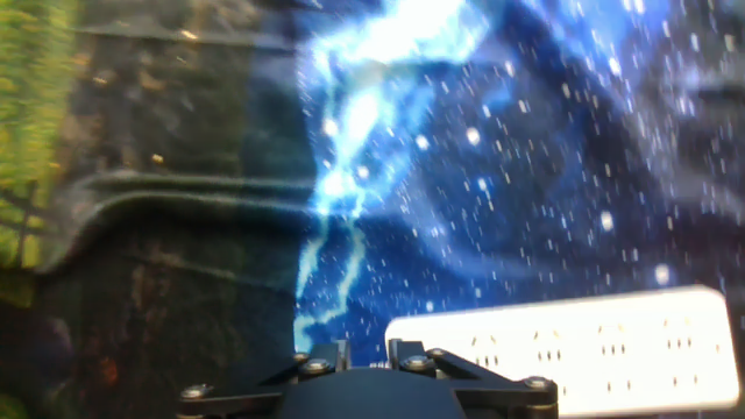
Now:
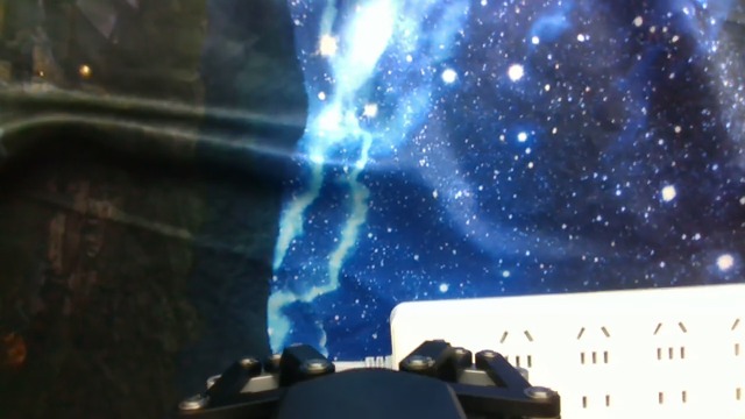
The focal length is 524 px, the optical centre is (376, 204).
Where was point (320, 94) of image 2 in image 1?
[326, 164]
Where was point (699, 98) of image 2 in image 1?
[622, 146]
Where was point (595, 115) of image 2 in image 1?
[539, 164]
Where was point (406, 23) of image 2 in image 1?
[388, 108]
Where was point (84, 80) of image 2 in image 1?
[156, 166]
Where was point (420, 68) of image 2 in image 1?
[400, 138]
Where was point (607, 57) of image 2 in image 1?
[544, 119]
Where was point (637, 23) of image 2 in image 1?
[565, 93]
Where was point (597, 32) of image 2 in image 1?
[535, 101]
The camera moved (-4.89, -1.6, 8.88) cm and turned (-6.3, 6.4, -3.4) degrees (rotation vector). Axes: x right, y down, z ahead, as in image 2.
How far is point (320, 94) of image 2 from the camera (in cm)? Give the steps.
Match in image 1: (326, 164)
Lens distortion: small
Corrected for the turn = (326, 164) rotated by (6.3, -6.4, 3.4) degrees = (269, 99)
Disparity in x = 269 − 320 = -51 px
Pixels from centre = 269 − 376 = -107 px
Depth = (focal length × move right − pixels from centre × move ahead) / disparity = (524 × (-4.89) − (-107) × 8.88) / (-51) = (-2562.36 − (-950.16)) / (-51) = -1612.2 / (-51) = 31.6 cm
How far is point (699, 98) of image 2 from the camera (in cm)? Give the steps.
Match in image 1: (622, 146)
Lens distortion: small
Corrected for the turn = (622, 146) rotated by (6.3, -6.4, 3.4) degrees = (562, 103)
Disparity in x = 562 − 699 = -137 px
Pixels from centre = 562 − 376 = 186 px
Depth = (focal length × move right − pixels from centre × move ahead) / disparity = (524 × (-4.89) − 186 × 8.88) / (-137) = (-2562.36 − 1651.68) / (-137) = -4214.04 / (-137) = 30.8 cm
